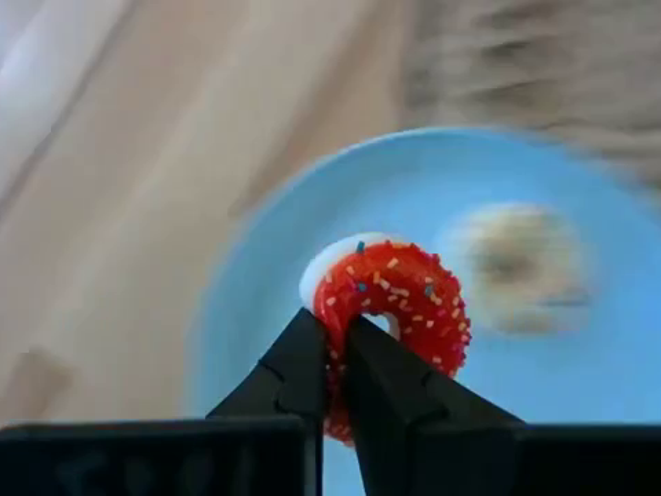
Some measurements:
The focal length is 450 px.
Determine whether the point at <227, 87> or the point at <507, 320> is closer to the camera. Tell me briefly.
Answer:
The point at <507, 320>, by the look of it.
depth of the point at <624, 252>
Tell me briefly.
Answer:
Estimated at 17.9cm.
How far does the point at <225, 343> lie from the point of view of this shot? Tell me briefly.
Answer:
Maybe 17.3cm.
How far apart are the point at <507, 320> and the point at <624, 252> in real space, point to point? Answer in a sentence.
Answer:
I'd say 5.5cm.
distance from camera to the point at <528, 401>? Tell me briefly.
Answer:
Around 18.1cm.
